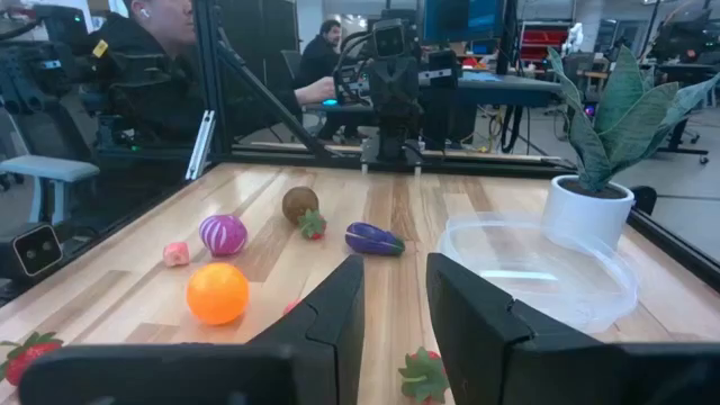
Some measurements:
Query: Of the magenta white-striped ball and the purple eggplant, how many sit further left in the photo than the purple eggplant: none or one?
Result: one
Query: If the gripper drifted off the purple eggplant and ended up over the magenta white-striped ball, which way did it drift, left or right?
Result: left
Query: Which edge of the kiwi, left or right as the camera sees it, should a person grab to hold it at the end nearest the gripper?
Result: right
